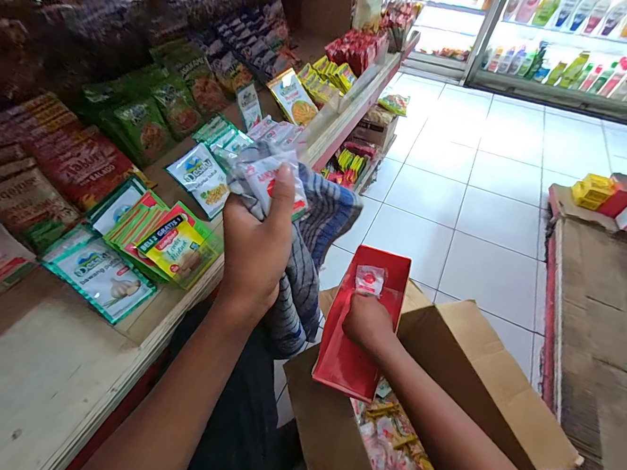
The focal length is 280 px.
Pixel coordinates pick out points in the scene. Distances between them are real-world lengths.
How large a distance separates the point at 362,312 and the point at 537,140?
5.792 feet

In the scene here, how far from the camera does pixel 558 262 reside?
0.972 meters

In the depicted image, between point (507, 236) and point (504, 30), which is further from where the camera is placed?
point (504, 30)

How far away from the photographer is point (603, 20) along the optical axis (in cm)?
154.5

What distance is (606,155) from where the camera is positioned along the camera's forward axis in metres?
1.472

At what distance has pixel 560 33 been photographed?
1.652 metres

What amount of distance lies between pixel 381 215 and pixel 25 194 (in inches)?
40.84

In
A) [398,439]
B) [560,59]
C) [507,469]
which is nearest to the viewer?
[507,469]

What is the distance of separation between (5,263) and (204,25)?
66.2 cm

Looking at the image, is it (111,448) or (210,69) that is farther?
(210,69)

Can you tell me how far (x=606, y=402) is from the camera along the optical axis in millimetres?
710

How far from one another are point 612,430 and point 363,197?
0.976m

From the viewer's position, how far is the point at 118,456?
0.828 feet

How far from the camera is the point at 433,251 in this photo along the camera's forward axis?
1.053 meters

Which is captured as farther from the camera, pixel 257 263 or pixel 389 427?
pixel 389 427

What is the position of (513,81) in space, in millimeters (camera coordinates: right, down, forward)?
(1315, -1009, 1862)

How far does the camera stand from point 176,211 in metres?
0.395

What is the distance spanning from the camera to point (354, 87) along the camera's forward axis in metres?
0.712

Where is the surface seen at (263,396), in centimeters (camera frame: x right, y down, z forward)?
(-5.9, 18.9, 33.3)

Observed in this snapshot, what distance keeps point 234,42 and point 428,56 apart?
1782mm

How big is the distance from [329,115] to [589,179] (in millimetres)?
1201

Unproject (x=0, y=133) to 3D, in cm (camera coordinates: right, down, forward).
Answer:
(-47.2, -15.3, 42.8)

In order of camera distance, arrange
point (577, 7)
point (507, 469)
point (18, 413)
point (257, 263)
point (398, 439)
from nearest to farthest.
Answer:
1. point (257, 263)
2. point (507, 469)
3. point (18, 413)
4. point (398, 439)
5. point (577, 7)
